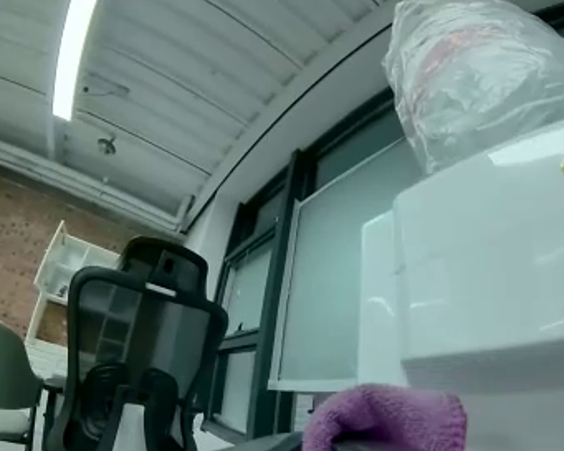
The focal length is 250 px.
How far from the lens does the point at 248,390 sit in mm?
1385

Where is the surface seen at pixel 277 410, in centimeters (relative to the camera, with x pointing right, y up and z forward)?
(-5.2, -90.0, 101.1)

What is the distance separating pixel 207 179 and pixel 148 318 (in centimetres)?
237.0

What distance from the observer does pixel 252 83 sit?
2036 mm

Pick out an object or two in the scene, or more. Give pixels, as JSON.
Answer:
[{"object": "clear plastic bag", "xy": [487, 65]}]

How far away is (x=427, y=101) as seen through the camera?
0.25 metres

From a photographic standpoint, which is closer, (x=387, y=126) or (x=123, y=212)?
(x=387, y=126)

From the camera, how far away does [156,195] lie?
3.11 meters

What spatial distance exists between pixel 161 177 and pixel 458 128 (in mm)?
3206

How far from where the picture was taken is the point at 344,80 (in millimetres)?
1660

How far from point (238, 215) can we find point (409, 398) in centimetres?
266.3

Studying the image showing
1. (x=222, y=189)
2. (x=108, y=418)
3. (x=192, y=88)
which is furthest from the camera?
(x=222, y=189)

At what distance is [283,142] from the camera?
2.14 m

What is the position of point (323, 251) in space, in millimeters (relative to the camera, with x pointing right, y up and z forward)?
(217, -135, 1318)

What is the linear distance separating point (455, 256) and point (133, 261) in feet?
2.81

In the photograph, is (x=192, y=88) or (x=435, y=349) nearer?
(x=435, y=349)

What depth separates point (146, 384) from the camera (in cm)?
62.9

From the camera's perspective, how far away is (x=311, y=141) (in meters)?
2.06
